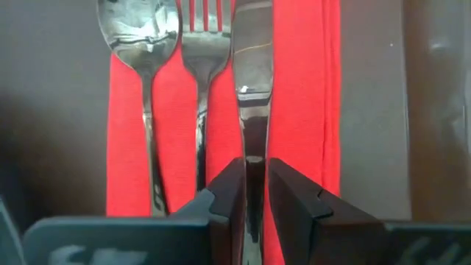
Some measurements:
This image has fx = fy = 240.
### Measured horizontally, which side edge of the photo is a shorter distance from the spoon seen at (140, 22): left or right?
left

### In a horizontally flipped, selfie-style version of this photo, is the spoon seen at (140, 22) on the right or left?
right

